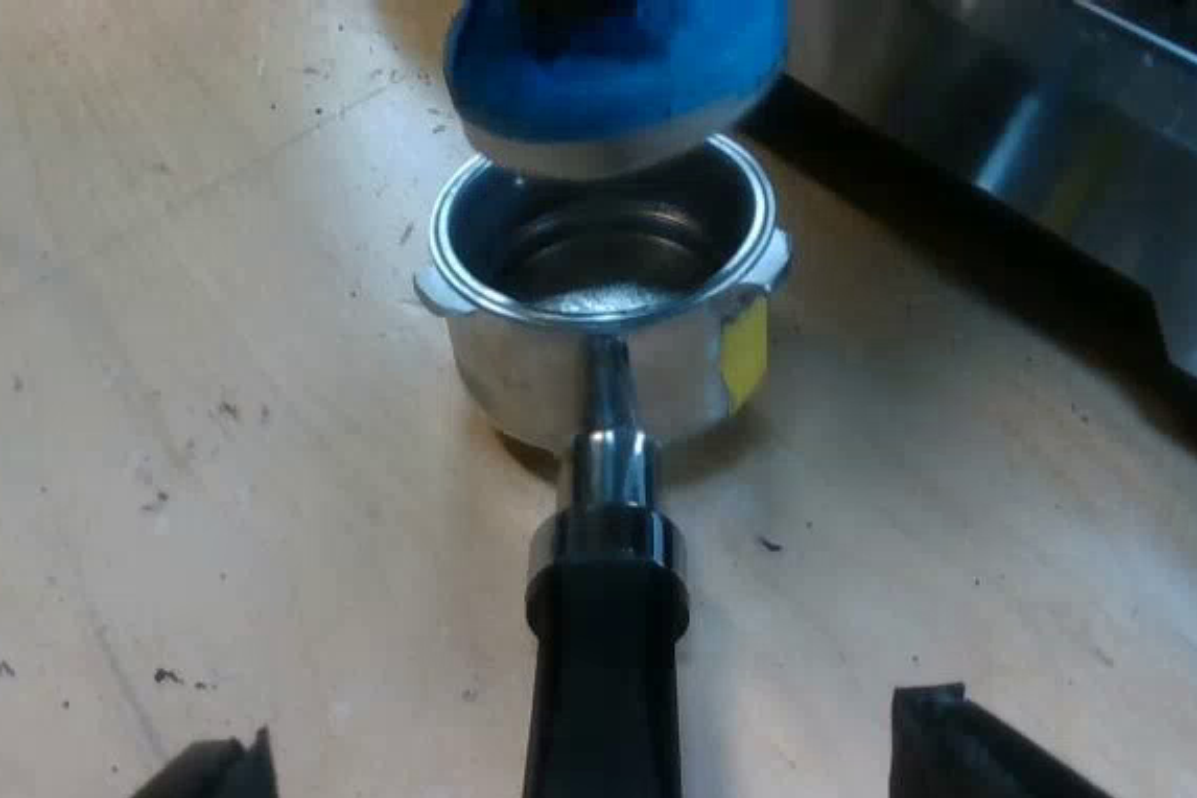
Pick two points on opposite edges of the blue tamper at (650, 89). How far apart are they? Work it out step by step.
Actual size ≈ 4.4 cm
Edge pixels: (450, 89), (767, 89)
Size in the image = 767 - 450 = 317 px
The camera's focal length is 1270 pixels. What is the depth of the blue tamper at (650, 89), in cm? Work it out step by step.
Depth = focal length * actual size / size in the image = 1270 * 4.4 / 317 = 17.6 cm
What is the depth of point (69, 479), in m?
0.23
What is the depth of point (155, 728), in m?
0.21
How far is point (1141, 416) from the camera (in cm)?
24.5
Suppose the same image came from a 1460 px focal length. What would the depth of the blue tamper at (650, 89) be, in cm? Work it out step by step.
Depth = focal length * actual size / size in the image = 1460 * 4.4 / 317 = 20.3 cm
